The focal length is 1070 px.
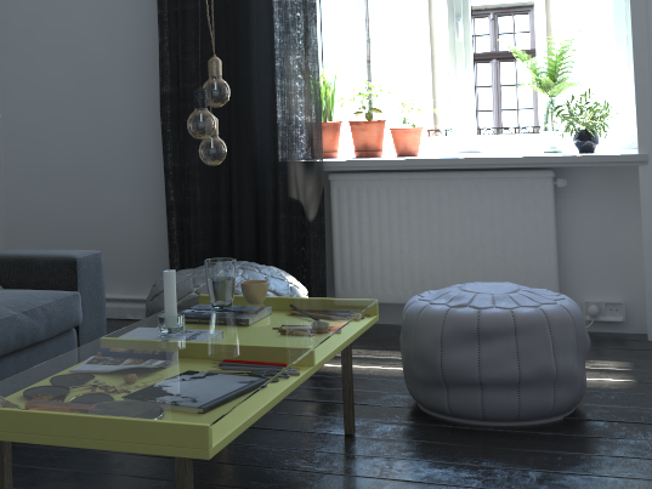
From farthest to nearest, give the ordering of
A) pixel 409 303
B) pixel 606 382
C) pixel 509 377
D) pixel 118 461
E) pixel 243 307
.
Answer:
pixel 243 307
pixel 606 382
pixel 409 303
pixel 509 377
pixel 118 461

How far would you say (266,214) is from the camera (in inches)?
194

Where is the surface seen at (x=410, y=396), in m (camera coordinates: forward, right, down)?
(3.87, 0.28, 0.51)

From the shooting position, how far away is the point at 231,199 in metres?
4.99

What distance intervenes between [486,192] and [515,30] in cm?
88

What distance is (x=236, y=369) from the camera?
9269 mm

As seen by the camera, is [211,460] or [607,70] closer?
[211,460]

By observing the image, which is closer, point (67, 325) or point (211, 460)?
point (211, 460)

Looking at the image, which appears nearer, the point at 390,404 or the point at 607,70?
the point at 390,404

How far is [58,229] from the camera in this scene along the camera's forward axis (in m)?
5.44

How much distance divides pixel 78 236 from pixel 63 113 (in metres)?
0.63

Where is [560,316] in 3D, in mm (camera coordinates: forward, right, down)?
(3527, 727, 213)

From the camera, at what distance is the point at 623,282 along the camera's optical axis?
190 inches

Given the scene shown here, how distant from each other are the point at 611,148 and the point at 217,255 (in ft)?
6.21

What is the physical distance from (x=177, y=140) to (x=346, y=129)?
0.91 m

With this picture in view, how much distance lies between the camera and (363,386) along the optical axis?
4.01 metres

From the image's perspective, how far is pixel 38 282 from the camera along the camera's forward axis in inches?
159

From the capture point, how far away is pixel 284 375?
267cm

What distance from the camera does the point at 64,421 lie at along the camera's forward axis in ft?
7.19

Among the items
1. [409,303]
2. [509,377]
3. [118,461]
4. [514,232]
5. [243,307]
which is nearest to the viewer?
[118,461]

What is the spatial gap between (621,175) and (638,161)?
0.56 ft

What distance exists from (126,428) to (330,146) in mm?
3161

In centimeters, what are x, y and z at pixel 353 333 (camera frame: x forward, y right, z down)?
(317, 8, 25)
